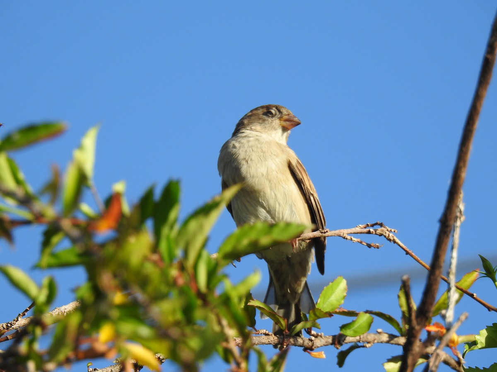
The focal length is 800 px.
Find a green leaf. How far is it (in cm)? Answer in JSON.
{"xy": [256, 239], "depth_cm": 46.0}
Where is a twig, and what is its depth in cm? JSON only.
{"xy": [454, 263], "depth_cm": 49.6}
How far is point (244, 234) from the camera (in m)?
0.465
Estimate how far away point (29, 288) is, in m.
0.467
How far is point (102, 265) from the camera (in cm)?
43.7
